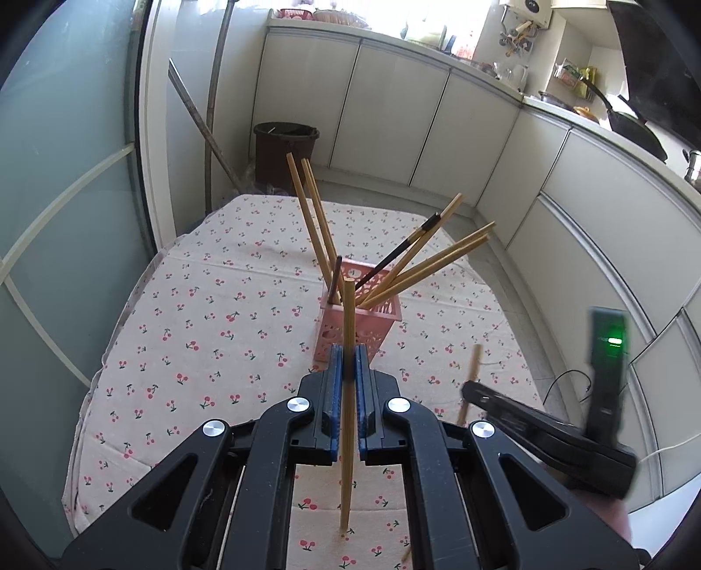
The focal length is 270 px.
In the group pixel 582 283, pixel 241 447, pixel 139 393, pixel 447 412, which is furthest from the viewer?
pixel 582 283

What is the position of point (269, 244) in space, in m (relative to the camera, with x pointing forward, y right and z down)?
(0.430, -0.134, -0.069)

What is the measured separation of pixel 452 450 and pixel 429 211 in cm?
136.3

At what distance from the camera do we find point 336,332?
269 millimetres

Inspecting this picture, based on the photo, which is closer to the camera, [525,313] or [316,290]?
[316,290]

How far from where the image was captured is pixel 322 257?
0.233 m

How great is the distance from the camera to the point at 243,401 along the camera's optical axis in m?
0.252

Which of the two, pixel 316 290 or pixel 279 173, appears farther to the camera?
pixel 279 173

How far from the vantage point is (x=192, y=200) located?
2.244 ft

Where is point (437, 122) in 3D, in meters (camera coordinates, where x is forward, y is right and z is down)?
(1.016, 0.392, -0.740)

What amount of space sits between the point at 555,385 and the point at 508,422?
85.5cm

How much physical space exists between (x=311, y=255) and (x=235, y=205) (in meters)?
0.225

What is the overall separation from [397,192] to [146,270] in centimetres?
119.2

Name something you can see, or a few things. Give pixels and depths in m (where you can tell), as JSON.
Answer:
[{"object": "dark bin", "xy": [271, 162], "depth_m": 0.899}, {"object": "pink perforated basket", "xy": [358, 330]}]

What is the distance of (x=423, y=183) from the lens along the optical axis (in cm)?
125.2

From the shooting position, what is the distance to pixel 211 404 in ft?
0.781

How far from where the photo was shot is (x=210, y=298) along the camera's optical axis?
1.094 ft

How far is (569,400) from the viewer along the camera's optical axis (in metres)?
0.598
